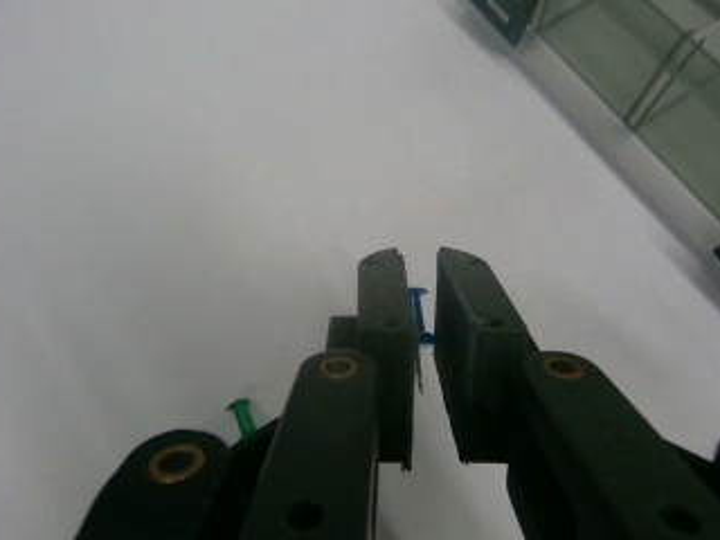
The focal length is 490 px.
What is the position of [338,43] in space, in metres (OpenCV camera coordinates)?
(-0.008, -0.083, 0.179)

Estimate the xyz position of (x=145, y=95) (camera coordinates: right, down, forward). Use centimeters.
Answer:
(-7.9, -6.4, 18.0)

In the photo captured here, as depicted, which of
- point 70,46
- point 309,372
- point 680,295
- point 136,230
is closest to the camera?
point 309,372

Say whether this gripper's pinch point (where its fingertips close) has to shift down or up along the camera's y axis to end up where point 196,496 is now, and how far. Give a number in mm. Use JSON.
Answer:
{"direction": "down", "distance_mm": 18}

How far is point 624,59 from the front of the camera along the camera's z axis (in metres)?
0.14

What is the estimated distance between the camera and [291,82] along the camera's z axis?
17.6 cm

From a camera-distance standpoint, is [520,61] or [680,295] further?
[520,61]

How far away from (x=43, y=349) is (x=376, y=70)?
0.472 ft

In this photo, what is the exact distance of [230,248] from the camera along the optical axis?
159mm

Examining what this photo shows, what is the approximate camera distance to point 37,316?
0.16m

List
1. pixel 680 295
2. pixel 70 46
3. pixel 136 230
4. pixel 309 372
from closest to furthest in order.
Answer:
pixel 309 372 < pixel 680 295 < pixel 136 230 < pixel 70 46

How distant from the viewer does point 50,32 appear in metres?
0.19

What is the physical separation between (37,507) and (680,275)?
200mm

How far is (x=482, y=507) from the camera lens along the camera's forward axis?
13.0cm

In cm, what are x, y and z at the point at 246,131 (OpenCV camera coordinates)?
(-3.9, -4.8, 17.2)

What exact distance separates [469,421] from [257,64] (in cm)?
15.3

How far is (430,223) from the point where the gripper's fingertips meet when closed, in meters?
0.05

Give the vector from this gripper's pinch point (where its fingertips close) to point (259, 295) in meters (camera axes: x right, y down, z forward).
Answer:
(-0.043, 0.002, 0.042)

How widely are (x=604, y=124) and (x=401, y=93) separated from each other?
0.07m

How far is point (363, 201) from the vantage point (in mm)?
159

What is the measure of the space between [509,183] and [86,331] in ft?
0.47

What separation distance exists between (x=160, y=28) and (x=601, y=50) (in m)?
0.16

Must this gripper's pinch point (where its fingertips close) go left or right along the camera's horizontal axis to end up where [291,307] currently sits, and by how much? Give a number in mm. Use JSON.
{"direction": "left", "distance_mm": 33}

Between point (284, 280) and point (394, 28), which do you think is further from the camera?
point (394, 28)

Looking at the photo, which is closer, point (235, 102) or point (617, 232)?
point (617, 232)

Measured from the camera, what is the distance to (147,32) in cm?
18.9

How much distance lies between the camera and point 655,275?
0.468 ft
